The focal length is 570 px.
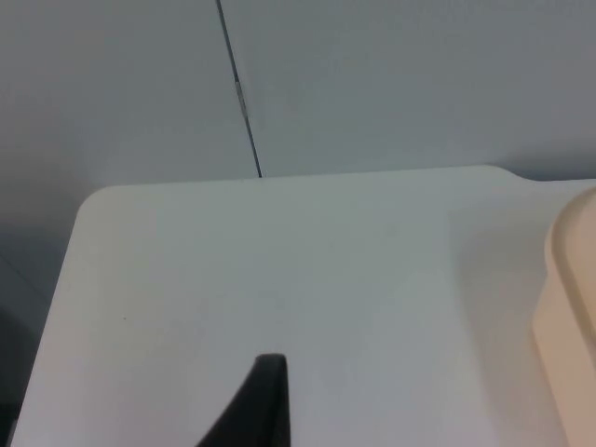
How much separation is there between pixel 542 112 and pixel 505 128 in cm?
4.0

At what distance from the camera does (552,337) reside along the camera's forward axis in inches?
18.93

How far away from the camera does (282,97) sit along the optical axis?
581 millimetres

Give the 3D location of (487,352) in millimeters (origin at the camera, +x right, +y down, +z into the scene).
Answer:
(174, 111, 536)

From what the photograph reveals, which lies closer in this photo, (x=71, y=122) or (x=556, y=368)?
(x=556, y=368)

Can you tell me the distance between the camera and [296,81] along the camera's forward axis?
1.851 ft

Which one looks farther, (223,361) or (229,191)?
(229,191)

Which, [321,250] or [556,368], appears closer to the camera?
[556,368]

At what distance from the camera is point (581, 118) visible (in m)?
0.61

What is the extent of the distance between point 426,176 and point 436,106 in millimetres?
103

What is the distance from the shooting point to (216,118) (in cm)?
60.7

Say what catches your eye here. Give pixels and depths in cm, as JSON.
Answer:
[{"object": "grey partition wall", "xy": [373, 85], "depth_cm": 56.8}]

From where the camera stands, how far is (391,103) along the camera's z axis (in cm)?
58.9

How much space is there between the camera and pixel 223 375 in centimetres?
54.3

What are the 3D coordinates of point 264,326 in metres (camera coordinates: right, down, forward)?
(-0.037, 0.093, 0.571)

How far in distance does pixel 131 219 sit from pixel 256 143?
0.570 feet

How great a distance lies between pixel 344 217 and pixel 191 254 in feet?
0.58

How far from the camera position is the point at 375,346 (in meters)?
0.55
